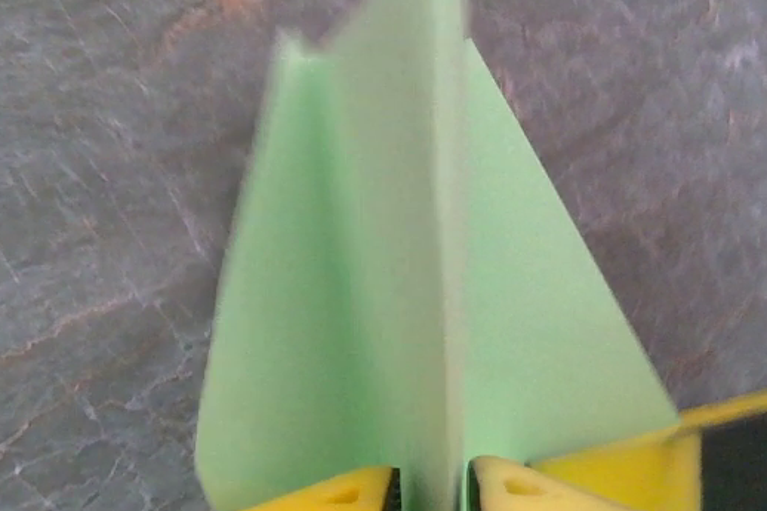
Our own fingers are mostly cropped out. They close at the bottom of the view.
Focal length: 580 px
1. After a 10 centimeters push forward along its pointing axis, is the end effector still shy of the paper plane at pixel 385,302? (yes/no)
No.
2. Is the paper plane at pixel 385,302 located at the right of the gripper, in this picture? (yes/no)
No.
